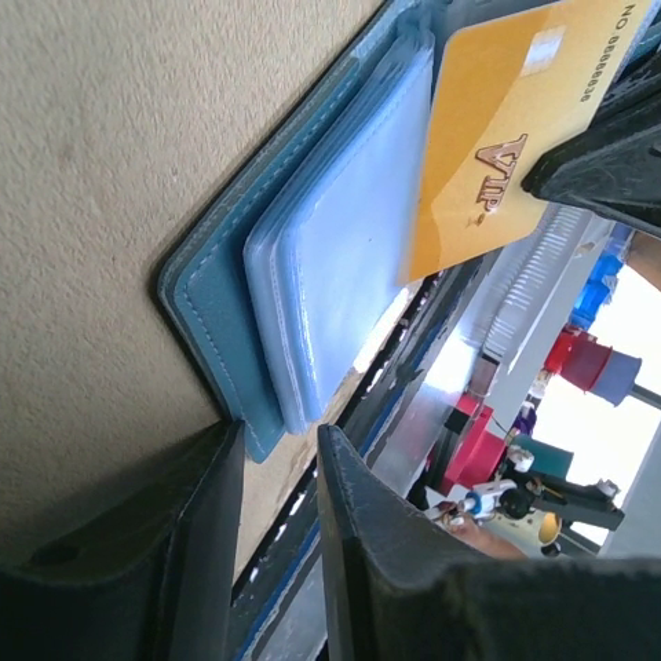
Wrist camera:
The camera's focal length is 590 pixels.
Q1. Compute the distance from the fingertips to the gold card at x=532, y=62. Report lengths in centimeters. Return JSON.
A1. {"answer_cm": 10.5}

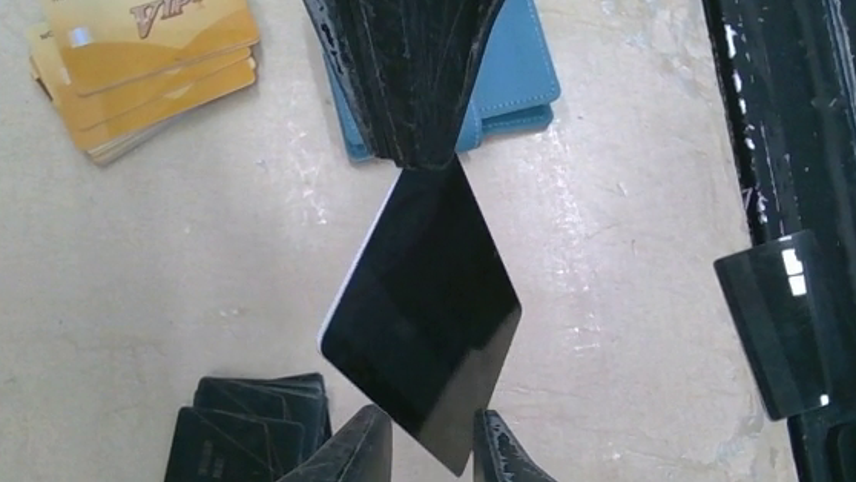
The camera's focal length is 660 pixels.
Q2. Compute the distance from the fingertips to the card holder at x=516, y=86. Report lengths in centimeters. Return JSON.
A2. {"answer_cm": 21.6}

